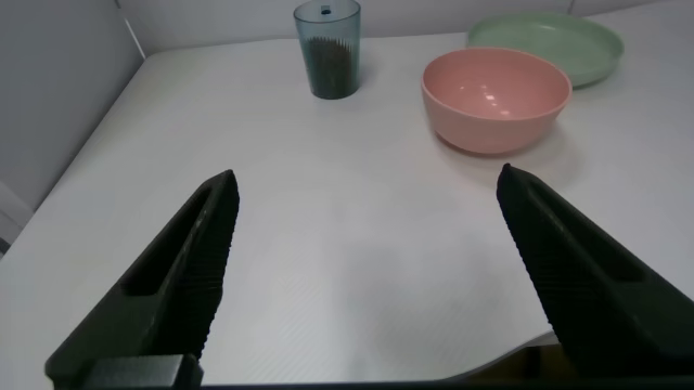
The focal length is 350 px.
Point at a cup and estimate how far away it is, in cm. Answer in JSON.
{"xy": [329, 49], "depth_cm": 43.7}
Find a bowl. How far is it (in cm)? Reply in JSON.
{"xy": [496, 98], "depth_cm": 42.7}
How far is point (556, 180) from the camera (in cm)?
35.8
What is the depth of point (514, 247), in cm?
30.7
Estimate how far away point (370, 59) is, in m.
0.575
